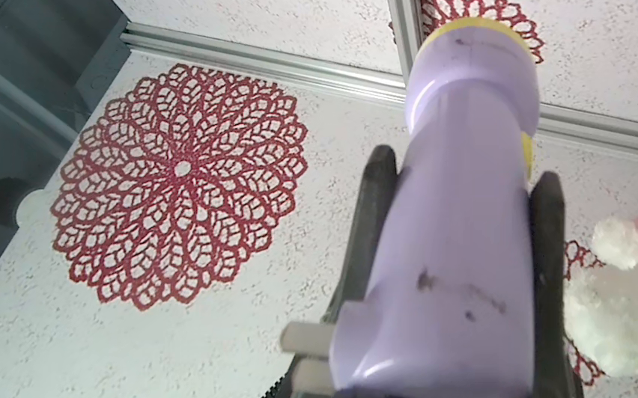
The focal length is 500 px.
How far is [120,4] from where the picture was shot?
88.3 centimetres

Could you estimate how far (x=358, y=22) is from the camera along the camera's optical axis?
67.5cm

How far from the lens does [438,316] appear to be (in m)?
0.088

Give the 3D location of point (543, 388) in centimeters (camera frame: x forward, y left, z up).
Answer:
(8.8, -4.1, -3.2)

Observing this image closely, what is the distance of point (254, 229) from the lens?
2.507 feet

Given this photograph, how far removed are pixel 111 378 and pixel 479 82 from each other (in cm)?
71.3

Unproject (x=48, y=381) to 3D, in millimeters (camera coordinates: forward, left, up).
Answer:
(766, 321, -204)

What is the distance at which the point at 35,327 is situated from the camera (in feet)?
2.628

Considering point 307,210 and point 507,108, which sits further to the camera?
point 307,210

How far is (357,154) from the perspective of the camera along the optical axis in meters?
0.761

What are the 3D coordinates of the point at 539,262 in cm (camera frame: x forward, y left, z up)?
(10.4, -4.8, -1.3)

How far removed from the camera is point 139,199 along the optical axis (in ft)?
2.732

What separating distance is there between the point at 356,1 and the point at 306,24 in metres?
0.116

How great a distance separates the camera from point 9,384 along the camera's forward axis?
2.561ft

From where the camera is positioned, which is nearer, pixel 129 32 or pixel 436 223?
pixel 436 223

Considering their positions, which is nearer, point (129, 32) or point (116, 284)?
point (116, 284)

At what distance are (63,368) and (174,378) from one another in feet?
0.491

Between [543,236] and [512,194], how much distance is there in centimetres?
1.1

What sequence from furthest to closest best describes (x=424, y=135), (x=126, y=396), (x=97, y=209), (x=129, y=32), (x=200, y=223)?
(x=129, y=32)
(x=97, y=209)
(x=200, y=223)
(x=126, y=396)
(x=424, y=135)

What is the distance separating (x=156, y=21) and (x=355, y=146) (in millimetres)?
392

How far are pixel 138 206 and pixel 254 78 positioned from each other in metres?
0.247

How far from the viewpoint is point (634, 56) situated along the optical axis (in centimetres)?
51.0

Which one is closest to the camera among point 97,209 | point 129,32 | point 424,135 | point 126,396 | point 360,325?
point 360,325
